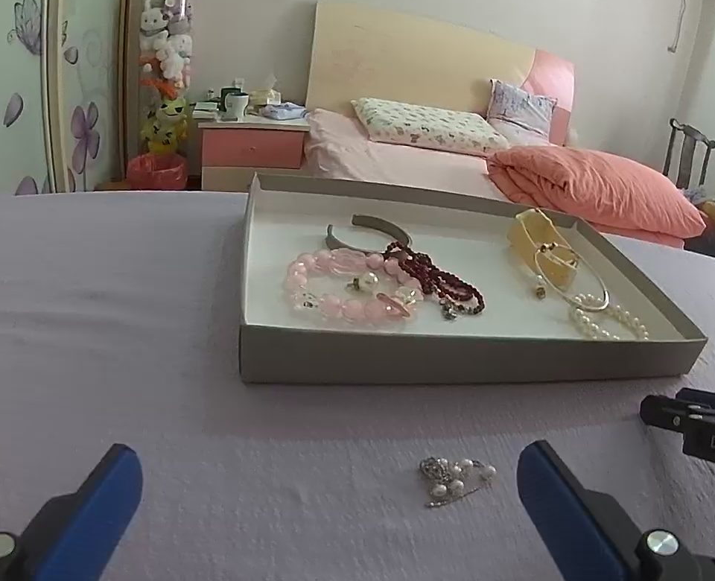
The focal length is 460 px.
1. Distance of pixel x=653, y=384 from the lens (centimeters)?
around 26.8 cm
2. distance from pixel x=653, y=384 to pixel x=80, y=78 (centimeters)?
around 176.5 cm
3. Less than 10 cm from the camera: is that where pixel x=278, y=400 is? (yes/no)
no
